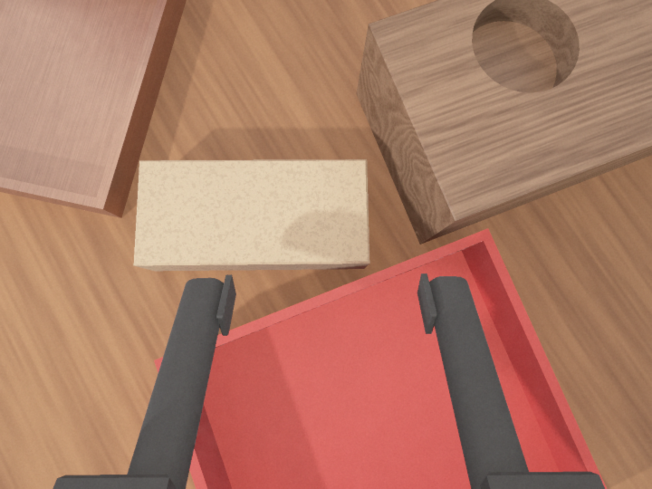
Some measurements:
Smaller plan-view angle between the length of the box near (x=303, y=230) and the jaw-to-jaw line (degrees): 0
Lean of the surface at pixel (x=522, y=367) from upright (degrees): 0
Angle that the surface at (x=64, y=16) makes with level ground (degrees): 0
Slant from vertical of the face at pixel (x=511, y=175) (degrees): 90
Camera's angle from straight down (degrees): 9
